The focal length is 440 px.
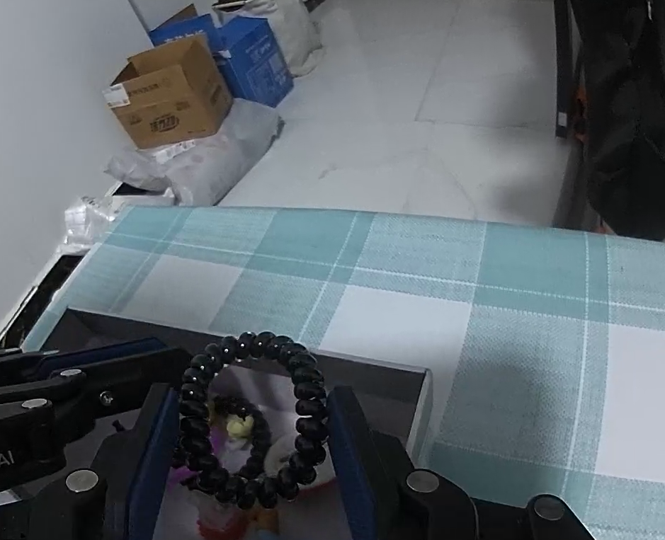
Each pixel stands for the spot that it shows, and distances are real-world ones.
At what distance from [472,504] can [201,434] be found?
0.077m

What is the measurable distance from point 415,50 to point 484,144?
25.04 inches

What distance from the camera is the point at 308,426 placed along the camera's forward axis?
0.378 feet

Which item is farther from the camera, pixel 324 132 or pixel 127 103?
pixel 324 132

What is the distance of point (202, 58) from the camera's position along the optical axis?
0.979m

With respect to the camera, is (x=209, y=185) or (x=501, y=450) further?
(x=209, y=185)

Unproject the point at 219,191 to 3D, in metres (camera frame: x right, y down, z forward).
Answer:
(-0.274, -0.196, 1.042)

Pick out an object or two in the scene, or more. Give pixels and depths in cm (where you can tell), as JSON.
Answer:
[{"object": "black coil hair tie", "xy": [248, 417]}, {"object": "checked counter", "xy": [559, 358], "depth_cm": 18.2}]

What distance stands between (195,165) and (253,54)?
1.450ft

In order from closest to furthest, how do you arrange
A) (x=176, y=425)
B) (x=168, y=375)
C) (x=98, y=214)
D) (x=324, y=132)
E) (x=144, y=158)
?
(x=176, y=425) < (x=168, y=375) < (x=98, y=214) < (x=144, y=158) < (x=324, y=132)

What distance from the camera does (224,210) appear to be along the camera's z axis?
318 millimetres

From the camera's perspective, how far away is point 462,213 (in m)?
0.847

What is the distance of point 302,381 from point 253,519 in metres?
0.086

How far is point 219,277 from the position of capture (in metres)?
0.273

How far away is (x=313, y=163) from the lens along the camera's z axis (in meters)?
1.072

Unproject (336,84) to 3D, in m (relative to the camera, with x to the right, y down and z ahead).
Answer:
(0.031, -0.603, 1.340)

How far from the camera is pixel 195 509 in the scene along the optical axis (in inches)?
6.73

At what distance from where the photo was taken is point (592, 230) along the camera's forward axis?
709 mm
